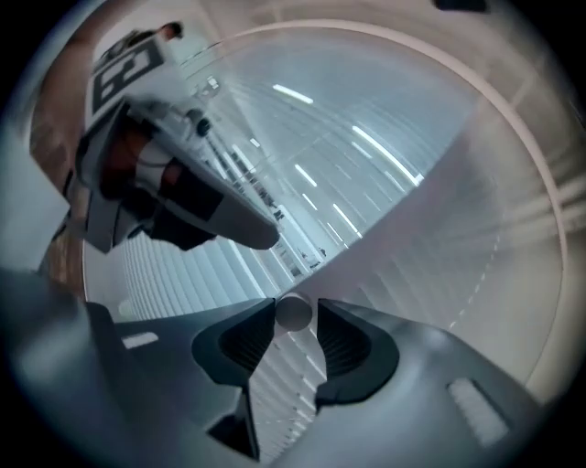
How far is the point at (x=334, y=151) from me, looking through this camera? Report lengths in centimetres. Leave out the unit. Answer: 18.3
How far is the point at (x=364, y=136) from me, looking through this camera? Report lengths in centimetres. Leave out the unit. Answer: 17.8
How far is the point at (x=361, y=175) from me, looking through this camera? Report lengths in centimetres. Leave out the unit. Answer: 16.9
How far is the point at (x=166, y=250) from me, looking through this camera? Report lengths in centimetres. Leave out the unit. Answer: 22.2
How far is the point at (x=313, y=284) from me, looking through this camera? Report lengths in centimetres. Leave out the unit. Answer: 11.4
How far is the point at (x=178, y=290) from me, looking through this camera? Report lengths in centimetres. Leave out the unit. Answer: 20.4
